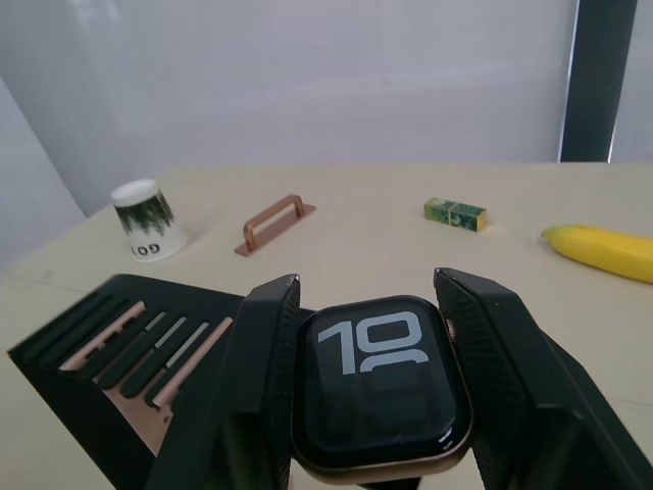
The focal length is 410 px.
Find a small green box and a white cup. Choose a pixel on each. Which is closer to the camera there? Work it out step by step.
Small green box: pixel (455, 214), depth ~ 45.4 cm
White cup: pixel (145, 218), depth ~ 50.4 cm
Compare the depths: 45.4 < 50.4
Closer to the camera: small green box
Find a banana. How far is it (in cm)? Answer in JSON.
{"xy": [599, 252], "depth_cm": 34.7}
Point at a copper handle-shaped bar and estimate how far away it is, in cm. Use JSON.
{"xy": [272, 225], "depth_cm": 53.8}
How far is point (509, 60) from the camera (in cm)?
66.2
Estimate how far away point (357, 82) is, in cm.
77.7
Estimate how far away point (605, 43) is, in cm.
57.7
